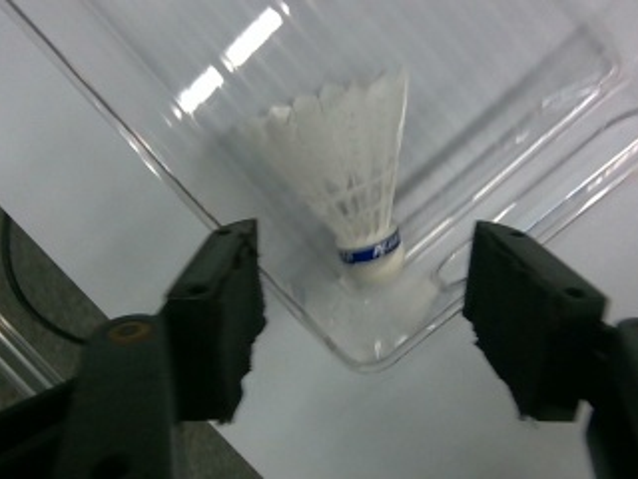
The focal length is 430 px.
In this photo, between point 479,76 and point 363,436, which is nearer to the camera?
point 479,76

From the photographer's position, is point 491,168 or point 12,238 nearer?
point 491,168

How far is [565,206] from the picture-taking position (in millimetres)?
190

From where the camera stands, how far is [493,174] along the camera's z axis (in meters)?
0.189

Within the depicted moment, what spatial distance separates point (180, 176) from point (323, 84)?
76mm

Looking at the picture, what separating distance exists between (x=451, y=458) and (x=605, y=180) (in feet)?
0.491

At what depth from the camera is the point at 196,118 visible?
192 millimetres

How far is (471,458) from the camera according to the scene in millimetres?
213

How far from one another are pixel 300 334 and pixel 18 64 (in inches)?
6.88

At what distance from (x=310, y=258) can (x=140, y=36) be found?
122 mm

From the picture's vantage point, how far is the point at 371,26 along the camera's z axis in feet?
0.600

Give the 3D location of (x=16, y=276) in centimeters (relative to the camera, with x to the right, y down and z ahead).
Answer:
(-66.7, 8.1, 95.8)

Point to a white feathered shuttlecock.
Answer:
(355, 180)

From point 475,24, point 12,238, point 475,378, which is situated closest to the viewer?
point 475,24

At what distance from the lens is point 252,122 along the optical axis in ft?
0.623

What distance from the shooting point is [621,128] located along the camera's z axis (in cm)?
18.4

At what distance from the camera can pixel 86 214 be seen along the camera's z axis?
201mm

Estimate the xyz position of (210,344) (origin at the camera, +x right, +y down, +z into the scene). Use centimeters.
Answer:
(-1.9, 1.8, 7.6)
